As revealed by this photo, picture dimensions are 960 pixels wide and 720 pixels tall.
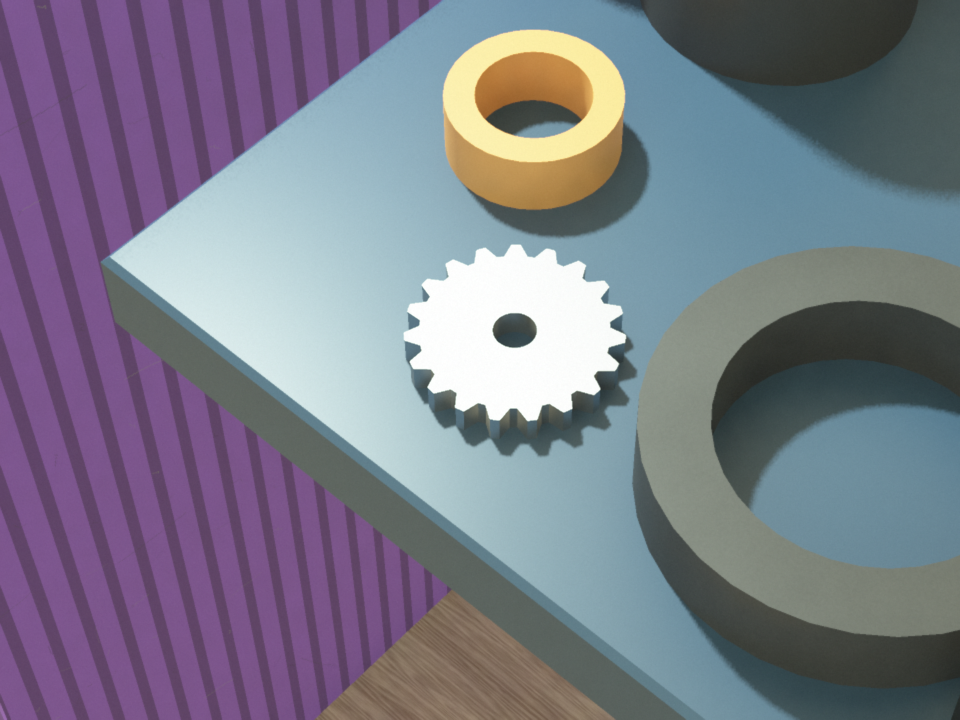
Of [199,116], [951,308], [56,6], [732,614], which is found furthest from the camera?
[199,116]

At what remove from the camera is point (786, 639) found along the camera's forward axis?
47.2cm

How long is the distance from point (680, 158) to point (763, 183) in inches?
0.94

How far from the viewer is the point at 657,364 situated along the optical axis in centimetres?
50.5

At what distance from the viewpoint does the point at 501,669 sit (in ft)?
4.279

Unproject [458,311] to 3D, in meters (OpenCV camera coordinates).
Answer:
(-0.005, -0.012, 0.535)

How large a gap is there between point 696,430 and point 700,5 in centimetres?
14.3

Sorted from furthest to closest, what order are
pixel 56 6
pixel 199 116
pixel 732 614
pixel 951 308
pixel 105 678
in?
1. pixel 105 678
2. pixel 199 116
3. pixel 56 6
4. pixel 951 308
5. pixel 732 614

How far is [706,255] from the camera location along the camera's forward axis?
1.824 feet

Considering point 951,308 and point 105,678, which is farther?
point 105,678

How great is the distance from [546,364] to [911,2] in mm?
161

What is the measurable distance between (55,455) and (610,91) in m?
0.419

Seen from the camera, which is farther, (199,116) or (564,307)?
(199,116)

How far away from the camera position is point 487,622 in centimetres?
132.4

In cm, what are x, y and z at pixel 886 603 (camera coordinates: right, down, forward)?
(9.0, 5.4, 46.5)

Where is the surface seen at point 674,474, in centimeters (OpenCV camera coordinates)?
(4.5, 2.6, 48.6)

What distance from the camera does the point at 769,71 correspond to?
588 millimetres

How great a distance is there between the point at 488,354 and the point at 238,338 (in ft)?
0.216

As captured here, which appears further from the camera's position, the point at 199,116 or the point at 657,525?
the point at 199,116

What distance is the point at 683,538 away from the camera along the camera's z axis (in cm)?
47.6

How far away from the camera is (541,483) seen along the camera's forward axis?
0.514 metres

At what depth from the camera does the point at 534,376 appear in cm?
52.3

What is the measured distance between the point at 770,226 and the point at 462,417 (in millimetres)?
104
